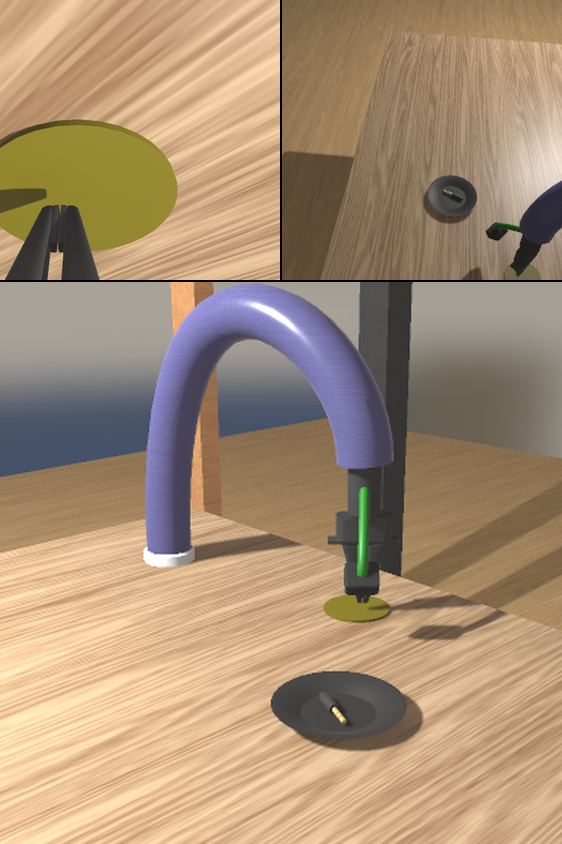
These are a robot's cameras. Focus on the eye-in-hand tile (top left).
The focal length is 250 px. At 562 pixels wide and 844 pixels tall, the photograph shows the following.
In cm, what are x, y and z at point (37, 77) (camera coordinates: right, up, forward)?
(-3.7, 2.3, 8.3)

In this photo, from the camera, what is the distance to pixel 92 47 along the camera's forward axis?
8.1 cm

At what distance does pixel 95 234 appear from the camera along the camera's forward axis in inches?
5.76

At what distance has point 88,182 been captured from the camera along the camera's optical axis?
0.383 ft

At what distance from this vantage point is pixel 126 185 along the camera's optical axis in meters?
0.122

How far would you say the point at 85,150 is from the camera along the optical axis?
104mm

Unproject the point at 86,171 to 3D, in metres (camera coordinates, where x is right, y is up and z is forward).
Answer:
(-0.025, -0.014, 0.112)

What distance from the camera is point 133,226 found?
5.73 inches

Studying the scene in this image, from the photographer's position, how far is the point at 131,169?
0.380 ft

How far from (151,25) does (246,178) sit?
93 millimetres

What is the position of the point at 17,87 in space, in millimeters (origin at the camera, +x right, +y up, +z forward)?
(-46, 19, 84)

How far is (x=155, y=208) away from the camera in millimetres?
137

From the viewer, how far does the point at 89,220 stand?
0.137 metres
